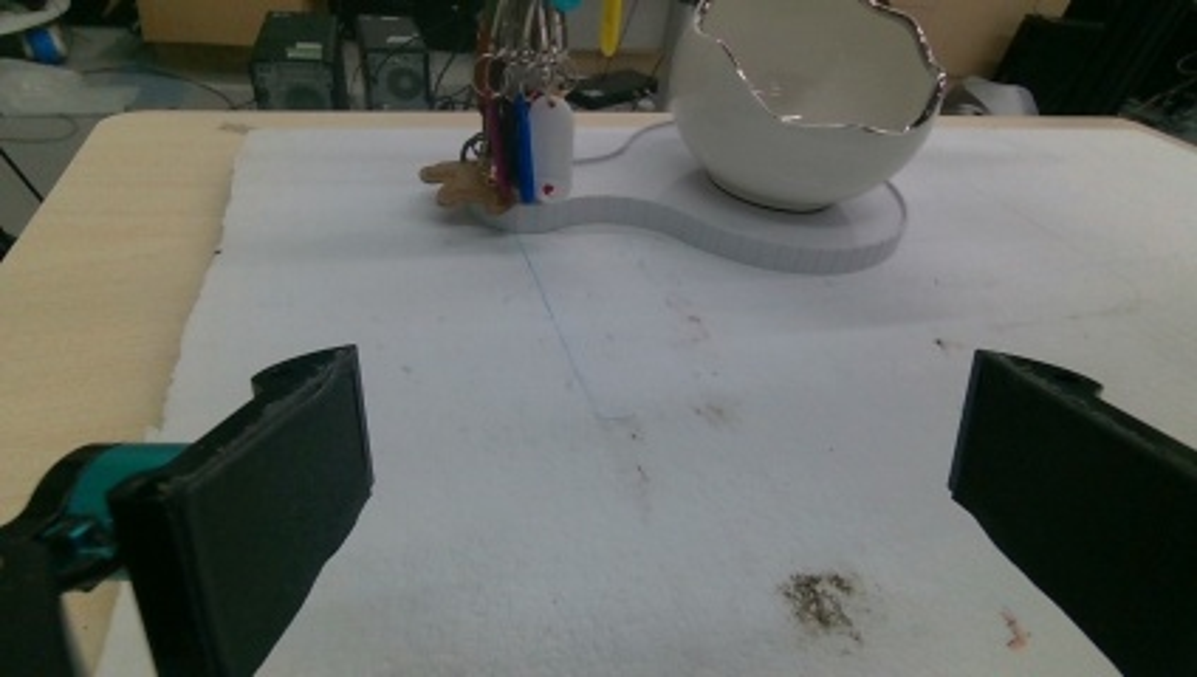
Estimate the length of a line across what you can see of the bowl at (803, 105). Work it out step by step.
Physical size ≈ 12.7 cm
Edge pixels: (673, 105), (941, 105)
Apparent size = 941 - 673 = 268 px
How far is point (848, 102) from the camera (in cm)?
35.1
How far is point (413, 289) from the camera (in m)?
0.261
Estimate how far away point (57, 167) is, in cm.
151.2
